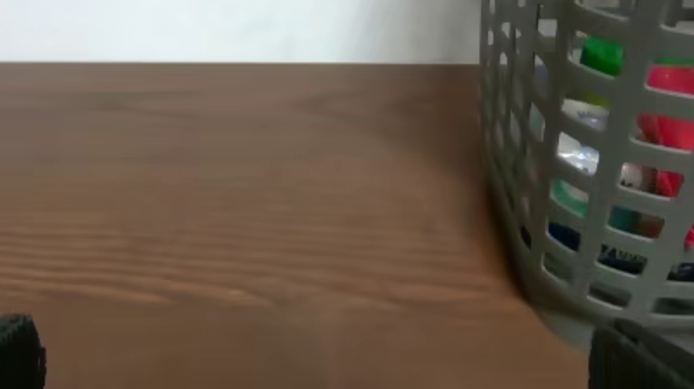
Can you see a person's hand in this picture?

No, there is no person's hand in view.

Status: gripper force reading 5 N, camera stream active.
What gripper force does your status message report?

5 N

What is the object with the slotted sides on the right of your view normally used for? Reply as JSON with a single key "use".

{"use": "holding and storing items"}

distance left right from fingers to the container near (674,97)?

Right: 0.126 m

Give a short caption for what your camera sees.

Plastic basket on brown wood

